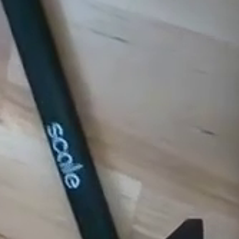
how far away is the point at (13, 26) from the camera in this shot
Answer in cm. roughly 13.5 centimetres
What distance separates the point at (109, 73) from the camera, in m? roughly 0.132 metres
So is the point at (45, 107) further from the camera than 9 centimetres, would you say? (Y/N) Y
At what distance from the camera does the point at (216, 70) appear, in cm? roughly 11.9 centimetres
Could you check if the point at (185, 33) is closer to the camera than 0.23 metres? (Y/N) Y
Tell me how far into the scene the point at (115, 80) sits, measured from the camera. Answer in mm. roughly 132 millimetres
